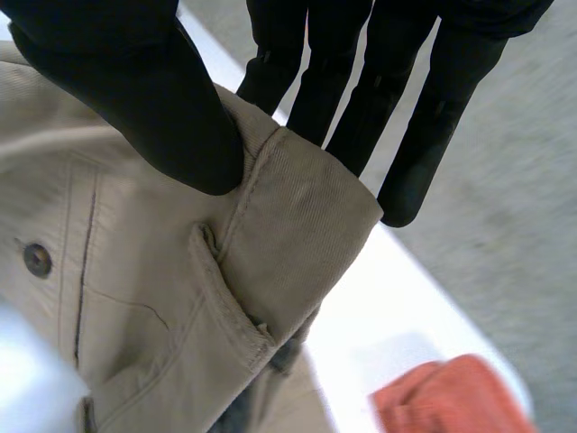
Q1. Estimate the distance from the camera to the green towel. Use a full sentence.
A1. I don't see a green towel.

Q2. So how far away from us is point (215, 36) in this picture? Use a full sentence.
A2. Point (215, 36) has a depth from the camera of 83.2 centimeters.

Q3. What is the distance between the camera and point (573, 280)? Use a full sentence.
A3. Relative to the camera, point (573, 280) sits at a depth of 55.3 centimeters.

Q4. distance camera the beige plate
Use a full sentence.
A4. I can't tell, because I don't see any beige plate.

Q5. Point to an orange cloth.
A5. (447, 398)

